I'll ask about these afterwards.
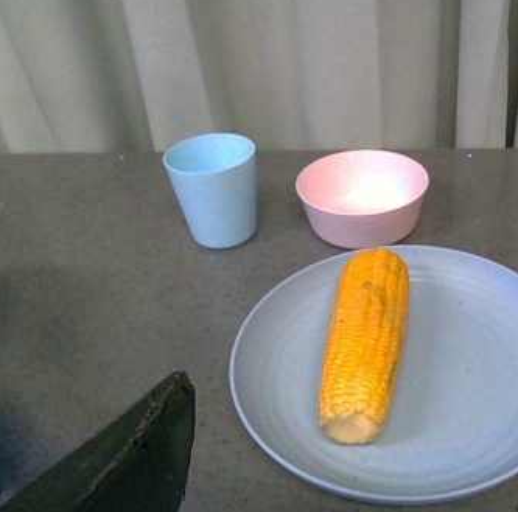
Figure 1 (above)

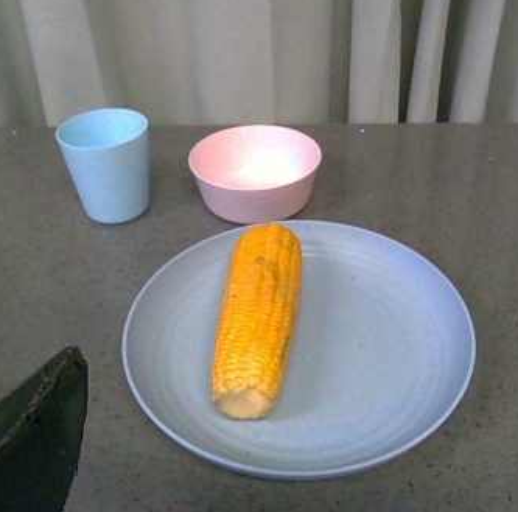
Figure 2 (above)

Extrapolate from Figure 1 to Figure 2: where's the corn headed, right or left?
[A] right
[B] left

B

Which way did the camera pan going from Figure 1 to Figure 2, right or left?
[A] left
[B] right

B

